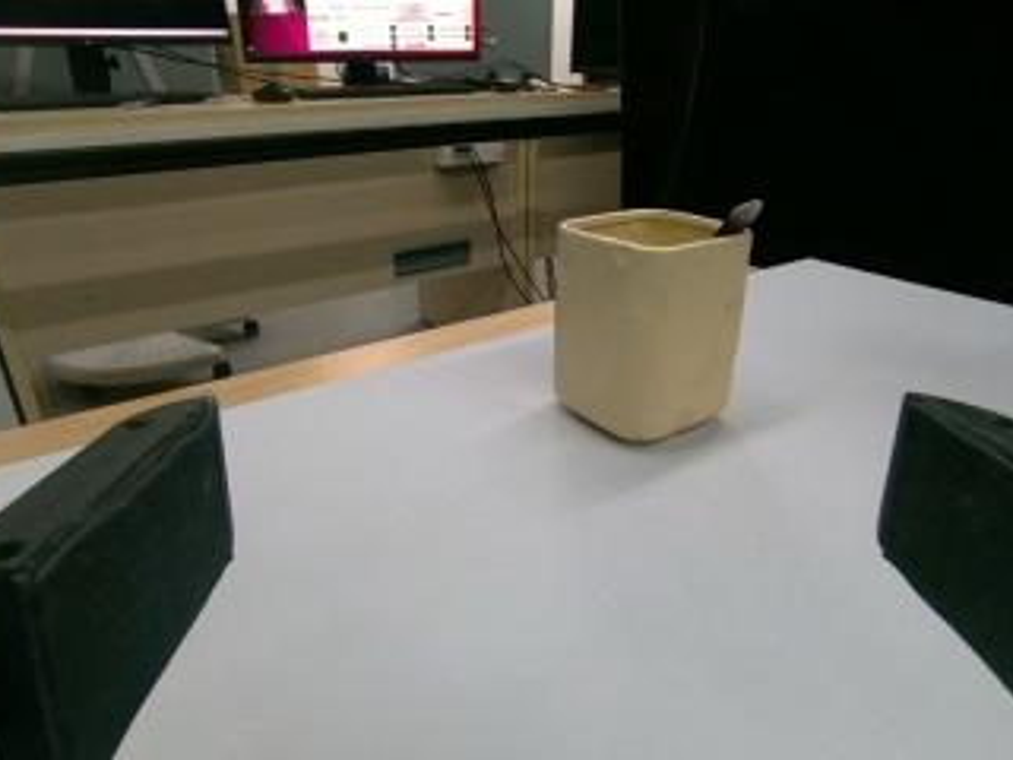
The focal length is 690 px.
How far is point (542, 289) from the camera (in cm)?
188.2
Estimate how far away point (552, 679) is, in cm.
23.2
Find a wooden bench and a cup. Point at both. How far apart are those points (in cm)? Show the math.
Wooden bench: pixel (283, 223), depth ~ 145.0 cm
Cup: pixel (650, 321), depth ~ 33.5 cm
Offset in the image plane ~ 58.3 cm
Depth offset = 145.0 - 33.5 = 111.5 cm
Total distance = sqrt(offset in the image plane**2 + depth offset**2) = sqrt(58.3**2 + 111.5**2) = 125.8 cm
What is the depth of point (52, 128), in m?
1.15
